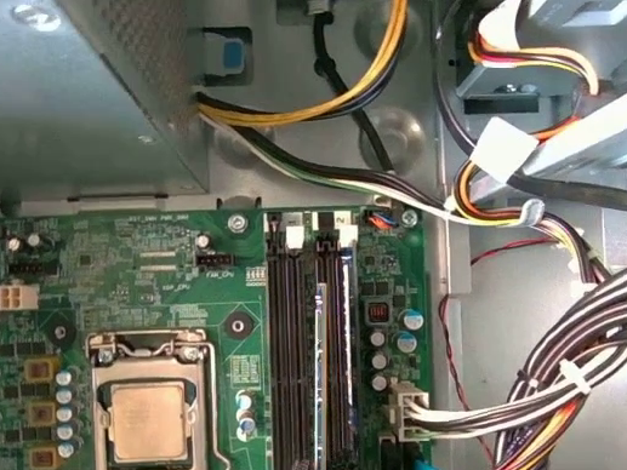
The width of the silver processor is 3 cm.
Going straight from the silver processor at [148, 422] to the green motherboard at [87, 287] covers 6 cm.
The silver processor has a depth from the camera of 20 cm.
